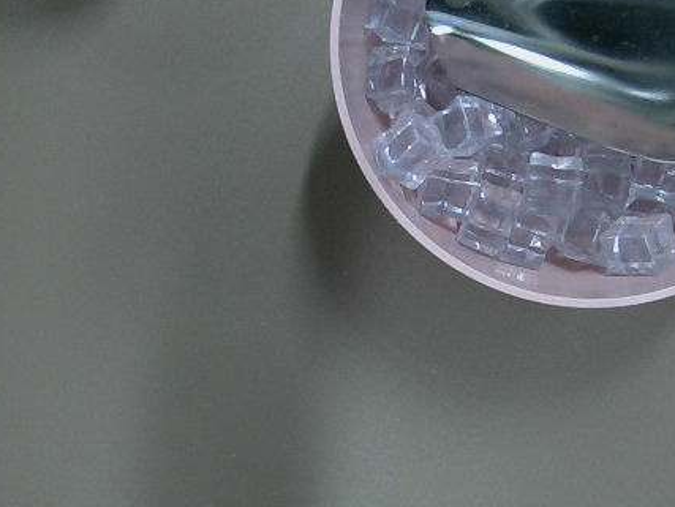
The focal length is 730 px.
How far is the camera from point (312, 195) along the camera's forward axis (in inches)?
14.64

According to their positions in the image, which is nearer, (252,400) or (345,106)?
(345,106)

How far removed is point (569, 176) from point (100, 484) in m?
0.27

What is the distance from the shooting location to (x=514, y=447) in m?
0.36

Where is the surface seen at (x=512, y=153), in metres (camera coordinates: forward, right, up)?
(0.310, 0.075, 0.043)

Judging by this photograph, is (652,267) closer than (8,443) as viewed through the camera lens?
Yes

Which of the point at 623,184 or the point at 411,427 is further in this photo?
the point at 411,427

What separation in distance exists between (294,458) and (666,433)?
188mm

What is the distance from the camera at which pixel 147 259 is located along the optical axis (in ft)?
1.23

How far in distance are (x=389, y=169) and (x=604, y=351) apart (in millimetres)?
151

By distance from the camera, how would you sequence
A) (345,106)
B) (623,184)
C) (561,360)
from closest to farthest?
(345,106), (623,184), (561,360)

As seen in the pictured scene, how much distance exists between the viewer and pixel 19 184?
382mm

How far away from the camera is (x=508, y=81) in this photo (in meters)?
0.29

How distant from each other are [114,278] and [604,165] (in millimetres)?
241

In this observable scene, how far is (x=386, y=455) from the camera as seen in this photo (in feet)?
1.19

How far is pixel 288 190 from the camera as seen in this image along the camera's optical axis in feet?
1.22

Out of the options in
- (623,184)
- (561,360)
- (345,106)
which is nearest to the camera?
(345,106)

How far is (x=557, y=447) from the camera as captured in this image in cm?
35.7

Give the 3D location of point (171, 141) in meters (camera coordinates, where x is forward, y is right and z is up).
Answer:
(0.378, -0.083, 0.056)

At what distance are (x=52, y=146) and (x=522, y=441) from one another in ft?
0.92

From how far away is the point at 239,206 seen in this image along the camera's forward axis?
1.227 feet

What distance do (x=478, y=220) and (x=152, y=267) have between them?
0.17 metres

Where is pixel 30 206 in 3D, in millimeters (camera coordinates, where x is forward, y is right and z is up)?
(381, -154, 23)
